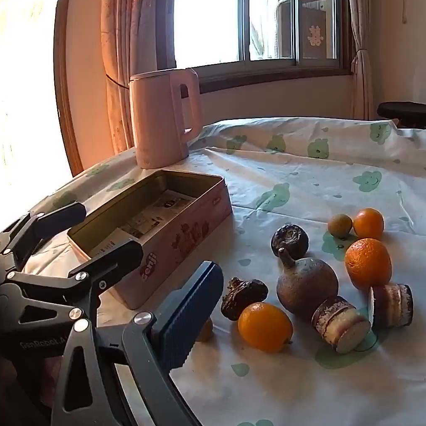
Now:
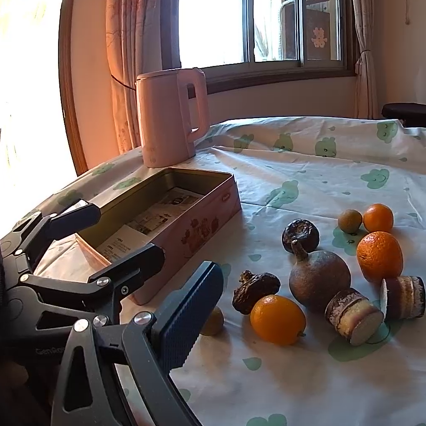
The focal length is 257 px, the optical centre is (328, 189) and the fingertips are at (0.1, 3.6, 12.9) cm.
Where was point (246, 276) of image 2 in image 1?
[234, 283]
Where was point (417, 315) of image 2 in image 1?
[404, 324]
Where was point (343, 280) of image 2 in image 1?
[330, 289]
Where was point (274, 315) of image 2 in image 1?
[261, 322]
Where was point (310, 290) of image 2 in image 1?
[297, 299]
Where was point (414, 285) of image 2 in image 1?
[402, 293]
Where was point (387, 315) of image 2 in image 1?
[374, 323]
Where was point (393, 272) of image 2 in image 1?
[381, 280]
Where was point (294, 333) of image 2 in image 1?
[281, 340]
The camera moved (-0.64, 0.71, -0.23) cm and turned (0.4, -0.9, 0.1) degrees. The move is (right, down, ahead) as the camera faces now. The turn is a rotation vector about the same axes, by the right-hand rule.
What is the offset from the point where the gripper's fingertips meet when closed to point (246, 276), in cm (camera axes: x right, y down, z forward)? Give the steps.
In image 1: (234, 283)
Lens distortion: too large to triangulate
Depth ≈ 18.3 cm
Right of the camera ≈ -6.3 cm
Down from the camera ≈ 6.7 cm
From the fingertips = (right, down, depth) − fingertips = (-6.3, 6.7, 18.3) − (0.1, 3.6, 12.9) = (-6.4, 3.1, 5.4) cm
Would the fingertips close on that exact spot? no
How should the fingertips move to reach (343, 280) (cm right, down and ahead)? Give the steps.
In image 1: (330, 289)
Lens distortion: small
With the camera's turn undone = (330, 289) rotated by (-0.4, 0.9, -0.1) degrees = (334, 291)
Disparity in y = 291 − 280 = 11 px
Pixels from centre = 291 − 189 = 102 px
Depth = (focal length × move down − pixels from centre × move ahead) / disparity = (257 × 0.71 − 102 × (-0.23)) / 11 = (182.47 − (-23.46)) / 11 = 205.93 / 11 = 18.7 cm
Right of the camera ≈ 1.1 cm
Down from the camera ≈ 7.0 cm
From the fingertips = (right, down, depth) − fingertips = (1.1, 7.0, 18.7) − (0.1, 3.6, 12.9) = (1.0, 3.4, 5.8) cm
Would the fingertips close on that exact spot? no
